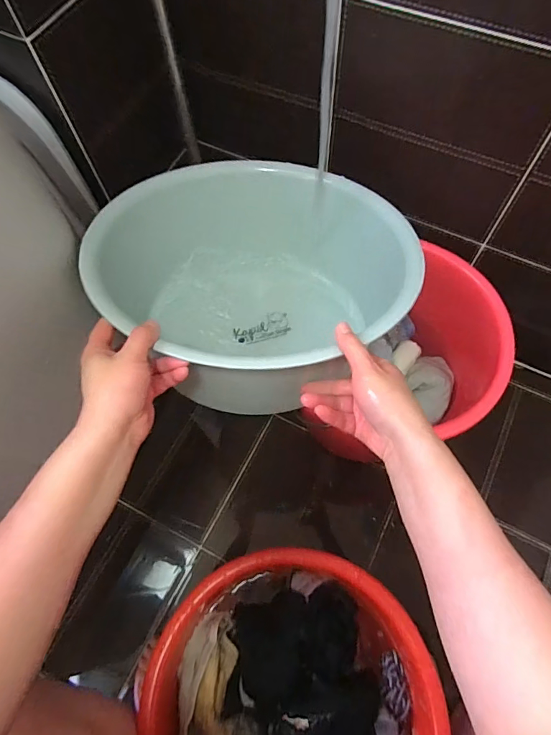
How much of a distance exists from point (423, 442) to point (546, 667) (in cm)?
15.9

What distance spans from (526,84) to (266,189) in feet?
1.16

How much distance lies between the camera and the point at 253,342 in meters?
0.60

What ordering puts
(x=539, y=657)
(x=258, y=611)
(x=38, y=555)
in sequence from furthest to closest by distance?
1. (x=258, y=611)
2. (x=38, y=555)
3. (x=539, y=657)

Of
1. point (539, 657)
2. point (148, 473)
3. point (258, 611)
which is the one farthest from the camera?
point (148, 473)

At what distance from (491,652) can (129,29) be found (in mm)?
825

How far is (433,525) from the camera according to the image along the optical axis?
0.33 metres

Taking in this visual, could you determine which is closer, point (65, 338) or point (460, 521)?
point (460, 521)

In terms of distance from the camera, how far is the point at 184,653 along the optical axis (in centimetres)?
56.6

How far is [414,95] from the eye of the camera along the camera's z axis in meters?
0.60

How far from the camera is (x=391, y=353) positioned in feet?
2.65

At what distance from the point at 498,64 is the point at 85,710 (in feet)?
2.80

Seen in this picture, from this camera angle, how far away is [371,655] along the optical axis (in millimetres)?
554

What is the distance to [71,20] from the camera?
552 millimetres

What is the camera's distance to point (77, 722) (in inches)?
16.30

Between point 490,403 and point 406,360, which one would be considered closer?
point 490,403

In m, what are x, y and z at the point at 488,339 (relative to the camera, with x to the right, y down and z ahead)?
(0.341, -0.044, 0.686)

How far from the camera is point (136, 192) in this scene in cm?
59.3

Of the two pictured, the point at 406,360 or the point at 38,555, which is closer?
the point at 38,555

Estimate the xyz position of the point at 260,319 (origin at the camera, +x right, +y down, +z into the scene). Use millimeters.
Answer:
(-21, -68, 621)

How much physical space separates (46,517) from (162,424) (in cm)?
61.2

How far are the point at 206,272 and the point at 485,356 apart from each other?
18.41 inches

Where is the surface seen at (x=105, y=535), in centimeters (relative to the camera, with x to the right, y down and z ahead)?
(-33.4, 33.3, 86.2)
